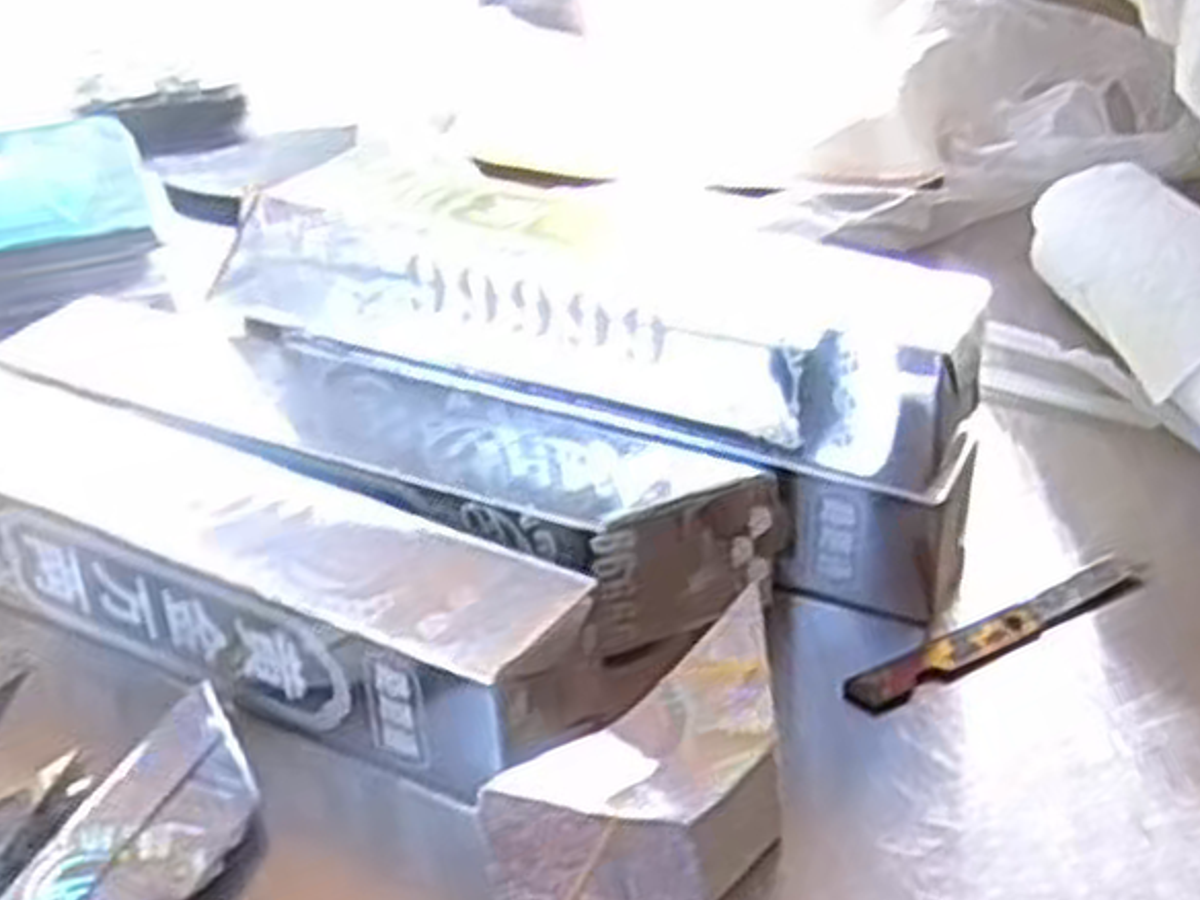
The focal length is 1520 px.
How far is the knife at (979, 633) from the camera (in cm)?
41.9
